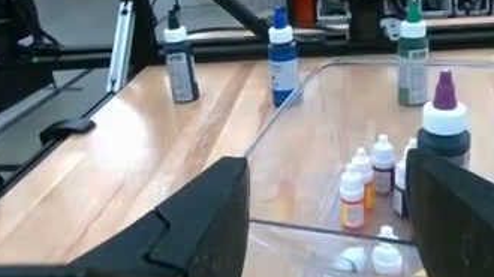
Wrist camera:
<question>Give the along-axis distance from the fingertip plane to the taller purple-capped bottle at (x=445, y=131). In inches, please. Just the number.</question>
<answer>8.1</answer>
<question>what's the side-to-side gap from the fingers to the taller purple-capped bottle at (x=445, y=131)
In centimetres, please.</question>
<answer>10.1 to the right</answer>
